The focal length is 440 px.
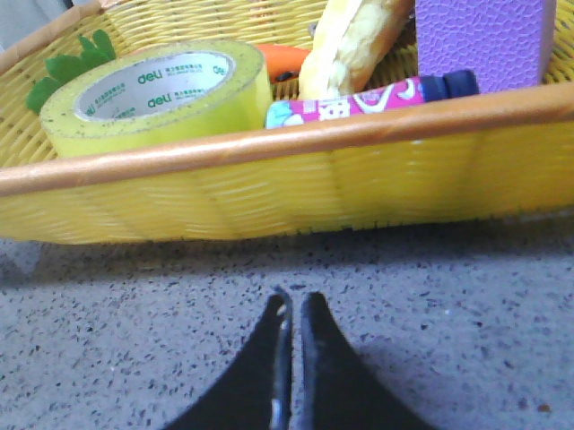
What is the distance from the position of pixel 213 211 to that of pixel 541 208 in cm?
12.1

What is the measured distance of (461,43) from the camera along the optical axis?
0.751ft

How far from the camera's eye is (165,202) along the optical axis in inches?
6.27

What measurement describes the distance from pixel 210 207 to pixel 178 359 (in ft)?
0.183

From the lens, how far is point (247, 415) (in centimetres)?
6.5

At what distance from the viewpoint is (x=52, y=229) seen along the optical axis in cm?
19.0

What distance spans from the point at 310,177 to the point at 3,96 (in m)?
0.227

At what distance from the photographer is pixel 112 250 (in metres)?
0.215

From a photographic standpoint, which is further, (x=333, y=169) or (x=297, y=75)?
(x=297, y=75)

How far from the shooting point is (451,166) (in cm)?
13.3

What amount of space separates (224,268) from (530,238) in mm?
124

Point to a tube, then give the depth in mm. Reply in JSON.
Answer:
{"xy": [371, 98], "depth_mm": 167}

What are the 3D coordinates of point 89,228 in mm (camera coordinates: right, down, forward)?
(-85, 10, 186)

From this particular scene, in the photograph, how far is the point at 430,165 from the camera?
0.436ft

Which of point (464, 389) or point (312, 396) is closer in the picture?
point (312, 396)

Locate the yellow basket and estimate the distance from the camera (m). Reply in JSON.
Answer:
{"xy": [270, 142], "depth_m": 0.124}

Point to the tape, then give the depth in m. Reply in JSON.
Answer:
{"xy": [157, 95], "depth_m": 0.263}

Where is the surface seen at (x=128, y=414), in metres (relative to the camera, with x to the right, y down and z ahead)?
(-0.053, 0.069, 0.146)

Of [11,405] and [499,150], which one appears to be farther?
[11,405]

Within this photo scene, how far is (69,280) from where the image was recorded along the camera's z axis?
0.203 metres
